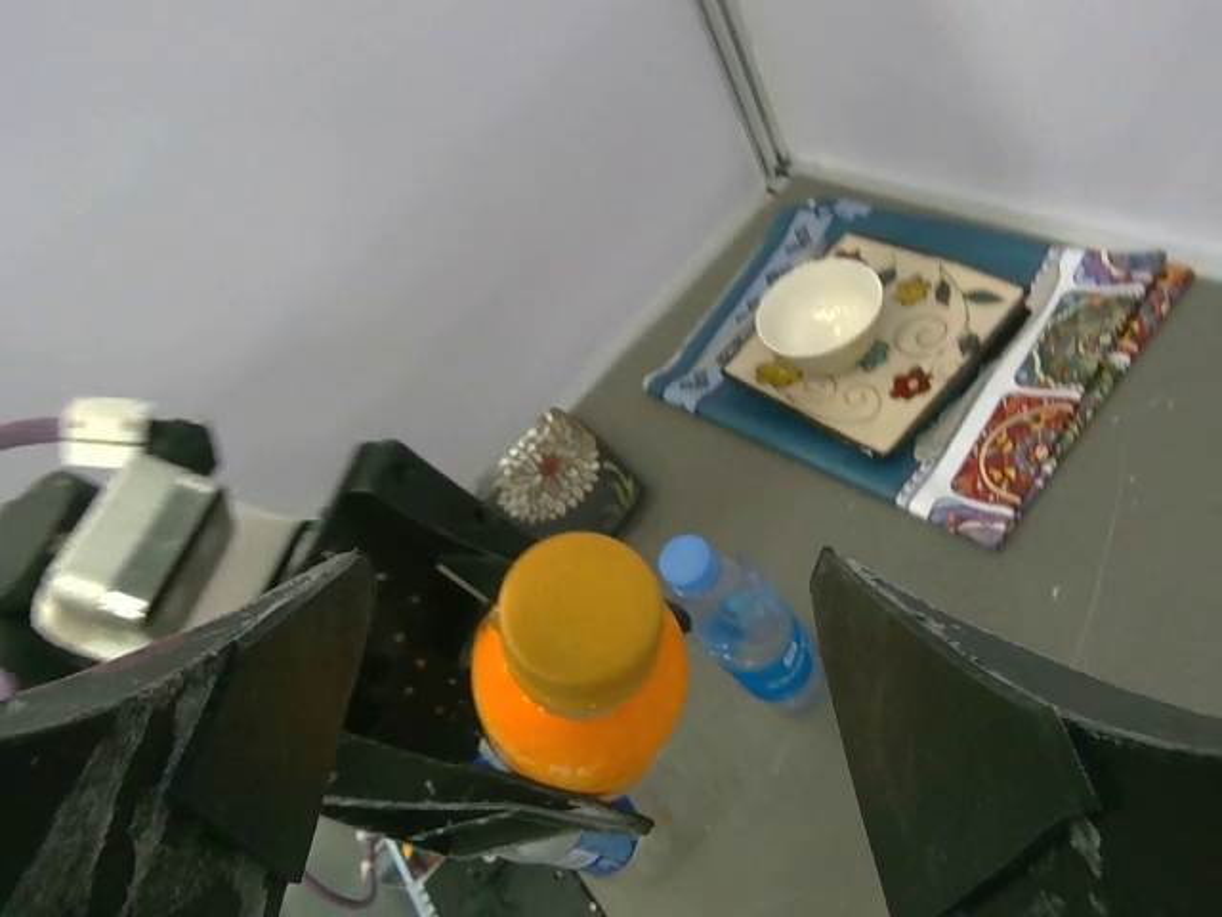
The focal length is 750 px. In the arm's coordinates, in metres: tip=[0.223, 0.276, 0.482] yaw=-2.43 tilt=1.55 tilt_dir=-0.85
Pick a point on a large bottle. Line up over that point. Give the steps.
Large bottle: pixel (745, 621)
Where the gripper would land: (657, 634)
Offset right in the picture ≈ -0.050 m (as if seen from straight overhead; perspective puts the point's pixel right of the landing spot)
Offset up in the picture ≈ 0.141 m
Picture right, in the arm's axes = (cos(yaw), sin(yaw)) = (cos(-2.43), sin(-2.43)) = (-0.757, -0.653)
Picture up, in the arm's axes = (-sin(yaw), cos(yaw)) = (0.653, -0.757)
Move = offset right · picture right + offset up · picture up = -0.050 · (-0.757, -0.653) + 0.141 · (0.653, -0.757) = (0.130, -0.074) m
Goal = tip + move = (0.223, 0.276) + (0.130, -0.074) = (0.353, 0.202) m
Distance to move = √(0.130² + (-0.074)²) = 0.150 m
Already lined up (within 0.02 m)? 0.150 ≥ 0.02, so no
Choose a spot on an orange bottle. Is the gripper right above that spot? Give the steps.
Orange bottle: pixel (579, 660)
Where the gripper would land: (657, 634)
Offset right in the picture ≈ -0.017 m
Offset up in the picture ≈ -0.005 m
Picture right, in the arm's axes = (cos(yaw), sin(yaw)) = (cos(-2.43), sin(-2.43)) = (-0.757, -0.653)
Picture up, in the arm's axes = (-sin(yaw), cos(yaw)) = (0.653, -0.757)
Move = offset right · picture right + offset up · picture up = -0.017 · (-0.757, -0.653) + (-0.005) · (0.653, -0.757) = (0.010, 0.015) m
Goal = tip + move = (0.223, 0.276) + (0.010, 0.015) = (0.233, 0.291) m
Distance to move = √(0.010² + 0.015²) = 0.018 m
Lined up (within 0.02 m)? 0.018 < 0.02, so yes
